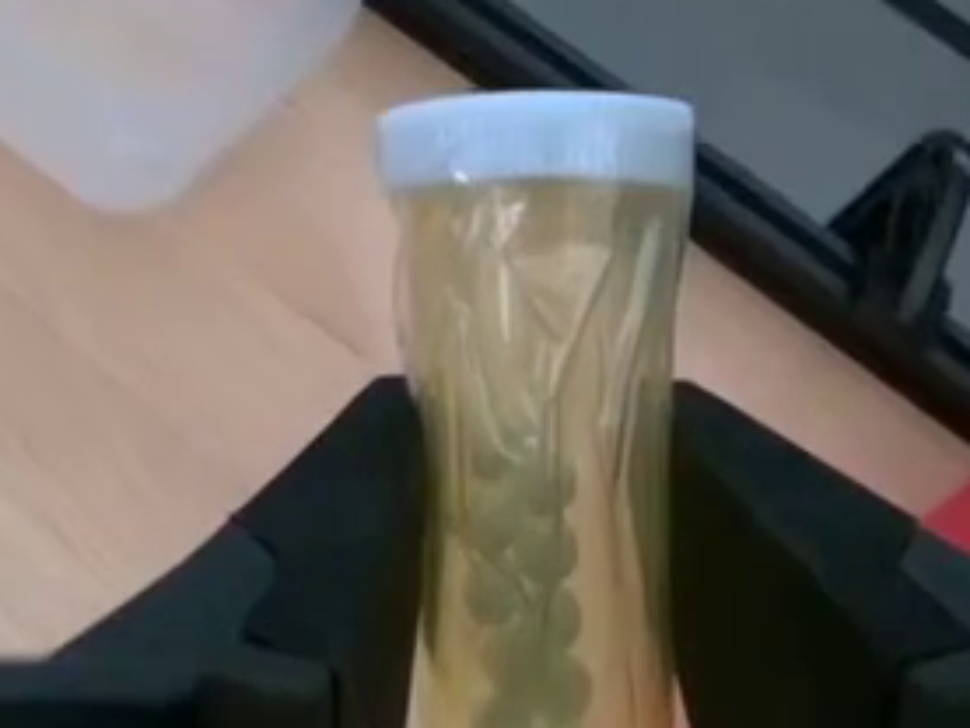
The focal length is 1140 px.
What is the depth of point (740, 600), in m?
0.078
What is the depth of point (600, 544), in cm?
9.5
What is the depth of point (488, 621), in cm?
9.7
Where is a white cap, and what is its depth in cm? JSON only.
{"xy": [593, 134], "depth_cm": 9.5}
